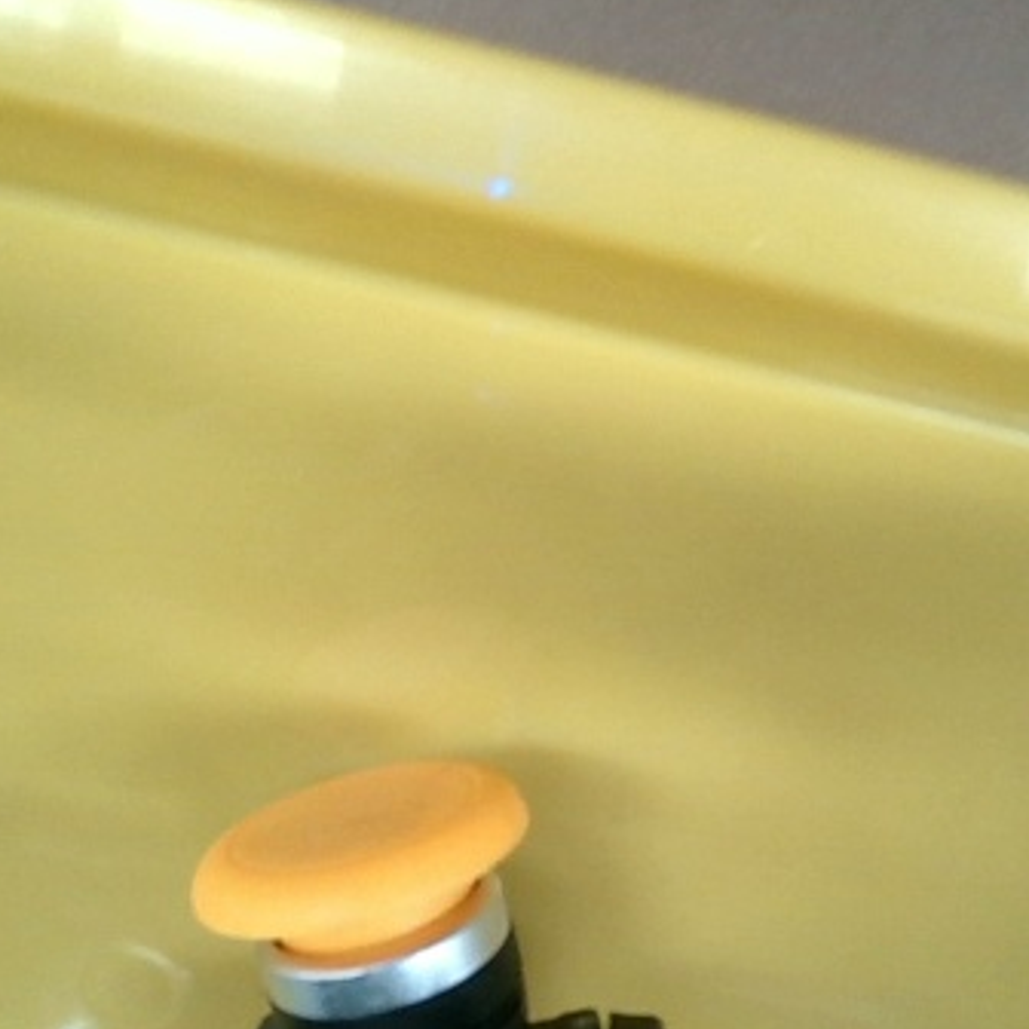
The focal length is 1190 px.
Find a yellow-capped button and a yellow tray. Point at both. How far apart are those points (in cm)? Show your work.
Yellow-capped button: at (350, 868), depth ≈ 13.4 cm
Yellow tray: at (142, 399), depth ≈ 15.3 cm
Offset across the image ≈ 6.5 cm
Depth offset = 15.3 - 13.4 = 1.9 cm
Distance = √(offset across the image² + depth offset²) = √(6.5² + 1.9²) = 6.8 cm
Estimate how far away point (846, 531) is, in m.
0.159
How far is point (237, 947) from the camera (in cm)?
18.0
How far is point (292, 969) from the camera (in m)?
0.136
